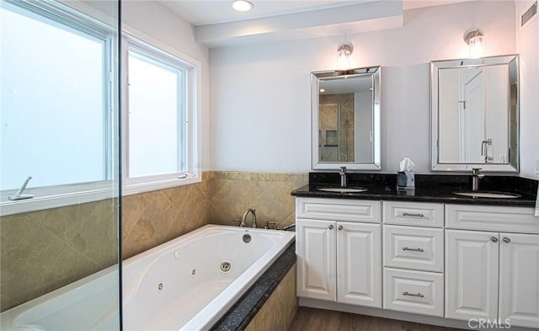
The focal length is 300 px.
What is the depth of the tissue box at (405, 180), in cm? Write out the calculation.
Edges: (396, 180), (415, 180)
True span ≈ 14.4 cm
Apparent span = 415 - 396 = 19 px
Depth = focal length × true span / apparent span = 300 × 14.4 / 19 = 227.4 cm
